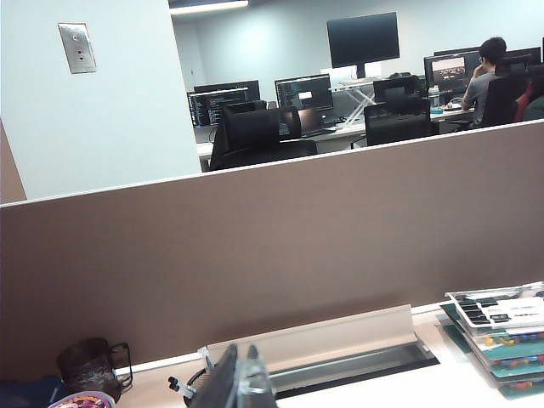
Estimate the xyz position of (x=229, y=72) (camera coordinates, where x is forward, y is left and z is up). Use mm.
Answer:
(5380, 688, 1842)

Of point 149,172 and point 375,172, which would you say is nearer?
point 375,172

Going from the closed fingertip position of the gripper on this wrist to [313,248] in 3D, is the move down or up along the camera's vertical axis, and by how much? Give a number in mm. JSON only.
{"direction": "down", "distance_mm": 39}

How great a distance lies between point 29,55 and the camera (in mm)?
1662

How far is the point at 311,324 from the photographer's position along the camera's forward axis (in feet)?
2.249

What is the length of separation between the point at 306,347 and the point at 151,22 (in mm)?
2048

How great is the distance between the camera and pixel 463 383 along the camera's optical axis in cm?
58.0

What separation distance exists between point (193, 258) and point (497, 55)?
3573mm

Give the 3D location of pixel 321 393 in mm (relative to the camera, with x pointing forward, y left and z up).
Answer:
(601, -66, -292)

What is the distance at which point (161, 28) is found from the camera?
2174 mm

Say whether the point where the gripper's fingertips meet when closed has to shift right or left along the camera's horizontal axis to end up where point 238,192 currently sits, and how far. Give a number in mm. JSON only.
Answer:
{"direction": "left", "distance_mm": 58}

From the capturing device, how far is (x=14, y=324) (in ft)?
2.082

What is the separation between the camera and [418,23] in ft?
14.510

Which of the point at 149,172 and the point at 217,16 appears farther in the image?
the point at 217,16

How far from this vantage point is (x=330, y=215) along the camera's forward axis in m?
0.665

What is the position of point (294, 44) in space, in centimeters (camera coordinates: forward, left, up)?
(494.9, -19.4, 205.1)

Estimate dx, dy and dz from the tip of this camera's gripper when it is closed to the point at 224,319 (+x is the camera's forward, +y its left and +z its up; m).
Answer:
(0.598, 0.089, -0.167)

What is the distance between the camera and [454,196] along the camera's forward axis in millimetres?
688

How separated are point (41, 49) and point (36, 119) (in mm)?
308

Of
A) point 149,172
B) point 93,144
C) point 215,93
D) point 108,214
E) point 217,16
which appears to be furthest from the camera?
point 217,16

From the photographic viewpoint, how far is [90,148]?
74.19 inches

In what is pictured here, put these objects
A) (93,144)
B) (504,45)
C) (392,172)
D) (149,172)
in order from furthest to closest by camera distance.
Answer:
(504,45) > (149,172) > (93,144) > (392,172)

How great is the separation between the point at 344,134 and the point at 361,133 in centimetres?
14.2

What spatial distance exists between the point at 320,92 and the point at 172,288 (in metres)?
3.353

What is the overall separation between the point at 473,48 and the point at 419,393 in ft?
13.972

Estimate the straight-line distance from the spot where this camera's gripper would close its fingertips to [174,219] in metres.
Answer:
0.556

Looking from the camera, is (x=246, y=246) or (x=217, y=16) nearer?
(x=246, y=246)
